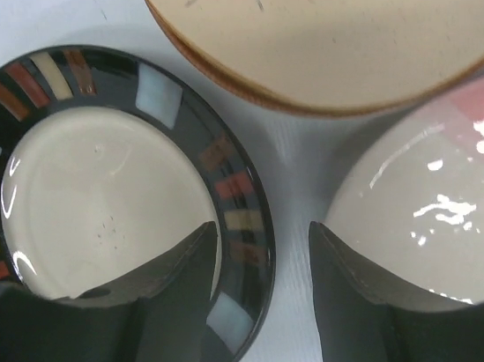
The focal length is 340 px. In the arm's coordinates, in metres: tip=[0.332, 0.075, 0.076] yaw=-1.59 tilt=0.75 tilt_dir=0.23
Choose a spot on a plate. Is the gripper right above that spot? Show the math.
Plate: pixel (107, 160)
Going straight down, the gripper lands at: (275, 223)
Offset right in the picture ≈ -0.108 m
Offset up in the picture ≈ 0.031 m
Picture right, in the arm's axes = (cos(yaw), sin(yaw)) = (cos(-1.59), sin(-1.59)) = (-0.019, -1.000)
Picture up, in the arm's axes = (-sin(yaw), cos(yaw)) = (1.000, -0.019)
Move = offset right × picture right + offset up × picture up = -0.108 × (-0.019, -1.000) + 0.031 × (1.000, -0.019) = (0.033, 0.107) m
New position = tip + move = (0.332, 0.075) + (0.033, 0.107) = (0.365, 0.182) m
Length of the move = √(0.033² + 0.107²) = 0.112 m
Lined up (within 0.02 m)? 0.112 ≥ 0.02, so no
